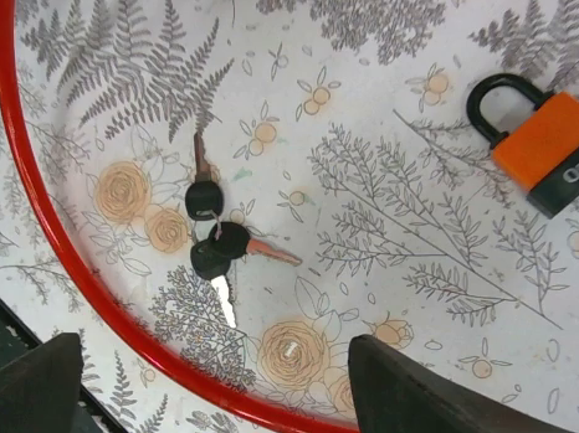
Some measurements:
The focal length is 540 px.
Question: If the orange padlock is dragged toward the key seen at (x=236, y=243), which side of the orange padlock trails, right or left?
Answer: right

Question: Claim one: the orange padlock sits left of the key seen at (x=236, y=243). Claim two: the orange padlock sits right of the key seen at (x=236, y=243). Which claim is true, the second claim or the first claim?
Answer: the second claim

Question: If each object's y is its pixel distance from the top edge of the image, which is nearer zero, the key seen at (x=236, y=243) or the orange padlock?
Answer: the orange padlock

